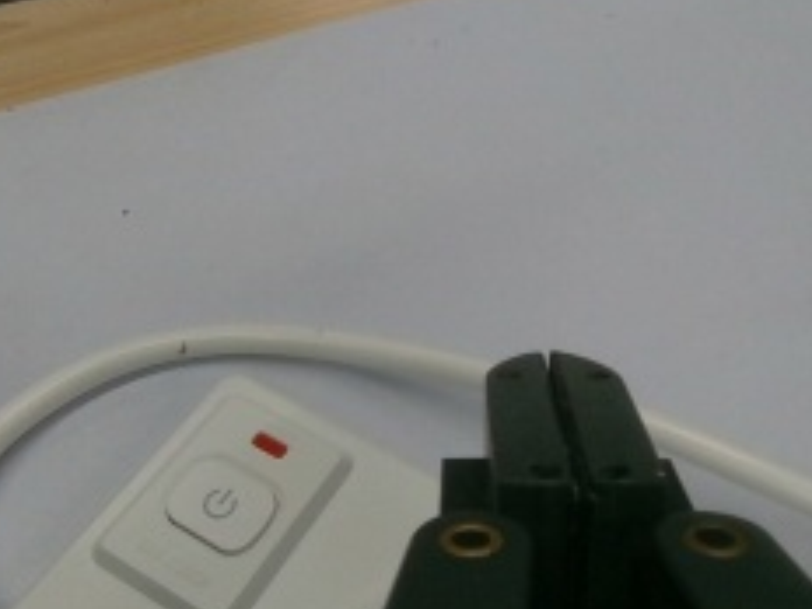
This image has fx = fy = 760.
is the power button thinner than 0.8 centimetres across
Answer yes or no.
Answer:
no
